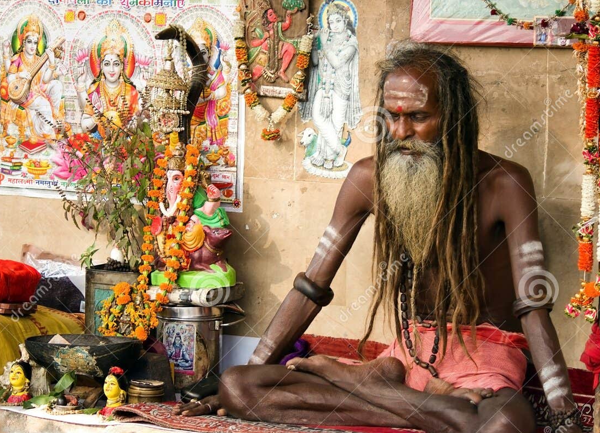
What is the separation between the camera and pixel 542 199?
19.0ft

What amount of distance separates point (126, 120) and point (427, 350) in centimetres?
269

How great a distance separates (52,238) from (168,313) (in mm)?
1466

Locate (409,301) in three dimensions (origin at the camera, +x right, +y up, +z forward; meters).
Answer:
(0.59, -0.46, 5.23)

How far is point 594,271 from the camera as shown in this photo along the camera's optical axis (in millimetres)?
5693

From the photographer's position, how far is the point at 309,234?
6305 millimetres

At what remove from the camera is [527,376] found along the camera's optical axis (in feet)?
16.8

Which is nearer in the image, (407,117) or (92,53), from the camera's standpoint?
(407,117)

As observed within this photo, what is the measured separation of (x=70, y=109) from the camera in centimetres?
686

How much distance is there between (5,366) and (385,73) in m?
2.77

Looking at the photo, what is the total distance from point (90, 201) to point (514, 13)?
2947mm

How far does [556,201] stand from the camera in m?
5.77

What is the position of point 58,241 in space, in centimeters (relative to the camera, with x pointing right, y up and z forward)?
(-172, -18, 689)

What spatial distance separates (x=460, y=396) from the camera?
4.81m

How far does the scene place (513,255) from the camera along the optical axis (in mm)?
4954

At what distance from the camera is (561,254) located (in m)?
5.81

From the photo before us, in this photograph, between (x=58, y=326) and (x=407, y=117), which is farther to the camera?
(x=58, y=326)

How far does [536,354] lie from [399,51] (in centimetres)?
180

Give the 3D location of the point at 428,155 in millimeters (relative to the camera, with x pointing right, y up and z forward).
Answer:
(677, 318, 5085)

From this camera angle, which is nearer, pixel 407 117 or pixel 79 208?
pixel 407 117

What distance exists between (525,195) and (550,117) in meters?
0.91
